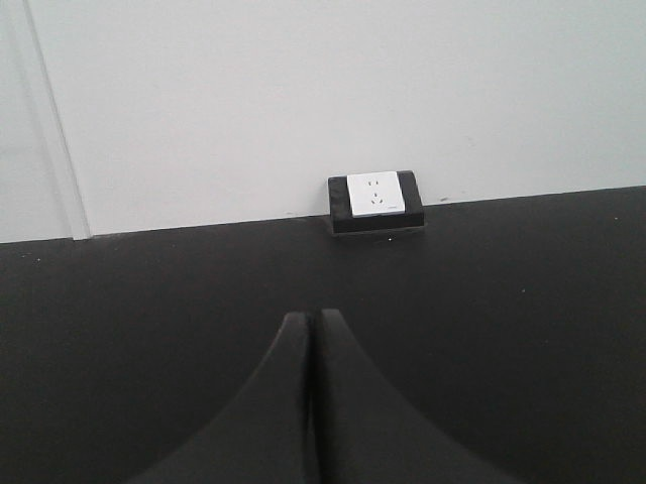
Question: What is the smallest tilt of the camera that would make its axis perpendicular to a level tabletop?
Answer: 66°

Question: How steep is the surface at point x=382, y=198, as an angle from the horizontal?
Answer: 33°

